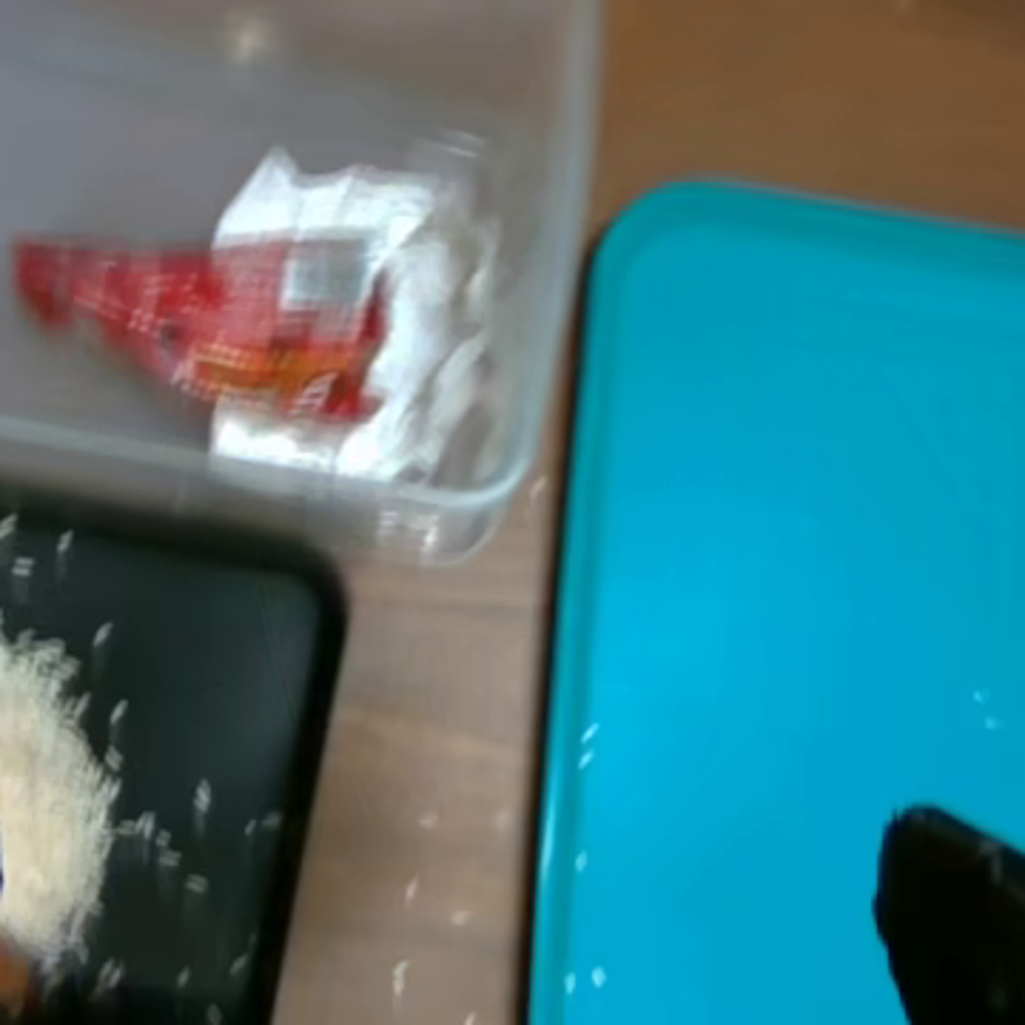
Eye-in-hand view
depth of the red wrapper located at (251, 323): 0.31 metres
object length the red wrapper located at (251, 323): 0.10 metres
width of the red wrapper located at (251, 323) in scene: 0.05 metres
